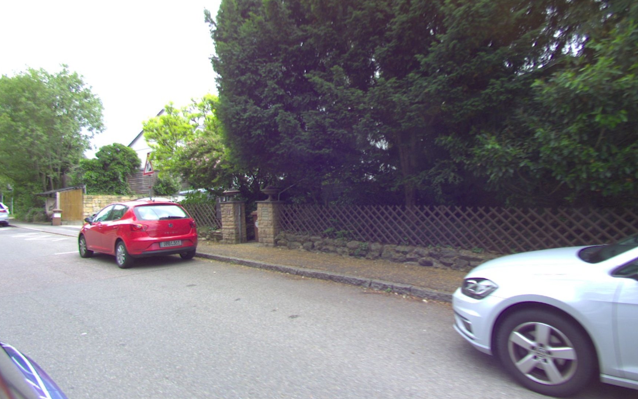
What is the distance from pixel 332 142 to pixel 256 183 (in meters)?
8.33

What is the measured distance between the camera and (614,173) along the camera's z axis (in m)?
4.72

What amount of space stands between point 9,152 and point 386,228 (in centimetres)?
3080

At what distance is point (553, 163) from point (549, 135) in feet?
2.01

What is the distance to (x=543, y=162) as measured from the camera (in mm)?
5364

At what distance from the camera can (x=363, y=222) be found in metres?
8.44

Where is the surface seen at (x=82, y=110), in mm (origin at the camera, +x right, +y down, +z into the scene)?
(-16853, -6142, 26409)

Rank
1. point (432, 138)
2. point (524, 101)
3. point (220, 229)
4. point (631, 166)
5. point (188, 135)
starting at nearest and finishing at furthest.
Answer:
point (631, 166) < point (524, 101) < point (432, 138) < point (220, 229) < point (188, 135)

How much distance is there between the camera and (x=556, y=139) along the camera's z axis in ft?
16.1

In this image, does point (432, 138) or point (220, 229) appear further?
point (220, 229)

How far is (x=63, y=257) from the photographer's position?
9514 millimetres

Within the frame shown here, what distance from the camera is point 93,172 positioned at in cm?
2336

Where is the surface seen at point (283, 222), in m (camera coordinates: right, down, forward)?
(-0.91, 0.57, 9.50)

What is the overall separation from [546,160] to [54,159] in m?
32.0

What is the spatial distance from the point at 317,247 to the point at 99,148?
24382mm

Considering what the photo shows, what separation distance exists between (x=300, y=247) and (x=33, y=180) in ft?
83.9

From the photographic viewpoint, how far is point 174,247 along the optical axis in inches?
321

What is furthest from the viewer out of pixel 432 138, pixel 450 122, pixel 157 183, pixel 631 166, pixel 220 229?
pixel 157 183

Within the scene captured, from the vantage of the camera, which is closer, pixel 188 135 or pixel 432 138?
pixel 432 138

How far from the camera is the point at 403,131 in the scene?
7.63 m

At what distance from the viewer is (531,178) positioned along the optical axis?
6.39 metres

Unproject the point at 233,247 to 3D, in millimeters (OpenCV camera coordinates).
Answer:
(-2294, 1254, 10008)

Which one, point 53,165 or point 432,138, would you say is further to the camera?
point 53,165
